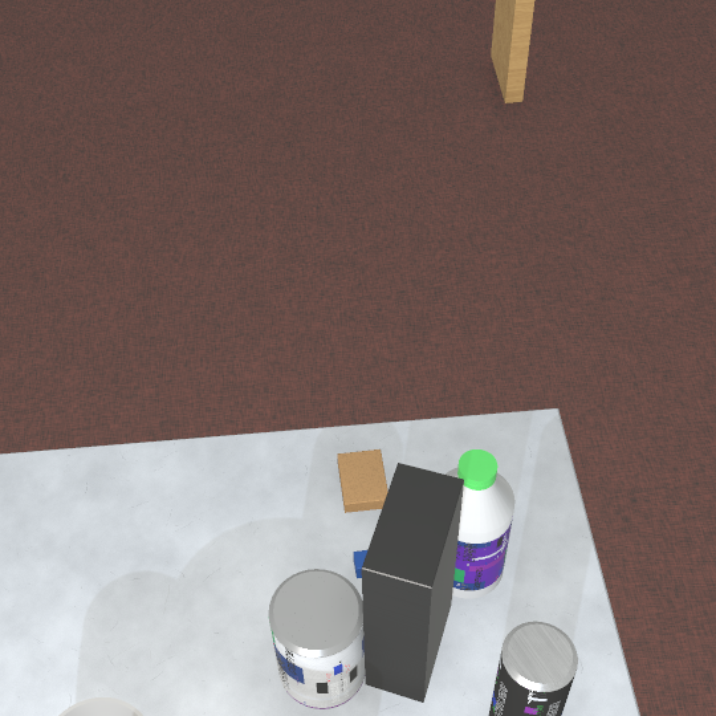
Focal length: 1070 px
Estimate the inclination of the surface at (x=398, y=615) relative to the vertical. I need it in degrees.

Approx. 0 deg

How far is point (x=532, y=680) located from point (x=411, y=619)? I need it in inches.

Approx. 3.6 inches

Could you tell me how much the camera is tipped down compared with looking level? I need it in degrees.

Approx. 51 deg

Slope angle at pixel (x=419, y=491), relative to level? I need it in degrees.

Approx. 0 deg

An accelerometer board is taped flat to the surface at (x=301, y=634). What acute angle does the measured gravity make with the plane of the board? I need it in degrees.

Approx. 90 deg

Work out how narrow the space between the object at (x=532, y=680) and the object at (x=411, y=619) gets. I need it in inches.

Approx. 2.1 inches

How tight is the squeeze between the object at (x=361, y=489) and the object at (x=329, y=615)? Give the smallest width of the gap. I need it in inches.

Approx. 4.6 inches

